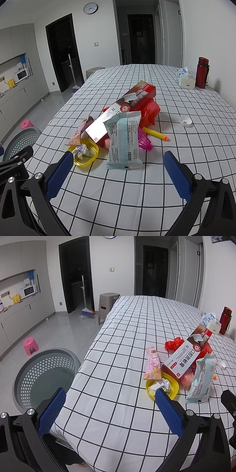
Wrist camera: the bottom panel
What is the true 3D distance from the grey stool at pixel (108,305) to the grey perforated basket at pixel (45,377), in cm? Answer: 154.5 centimeters.
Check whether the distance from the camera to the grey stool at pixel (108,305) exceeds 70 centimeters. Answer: Yes.
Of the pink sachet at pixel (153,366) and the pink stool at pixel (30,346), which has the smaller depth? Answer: The pink sachet.
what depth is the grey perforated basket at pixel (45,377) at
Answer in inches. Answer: 15.7 inches.
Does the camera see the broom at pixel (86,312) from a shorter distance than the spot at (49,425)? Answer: No.
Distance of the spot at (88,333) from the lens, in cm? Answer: 185.7 centimeters.
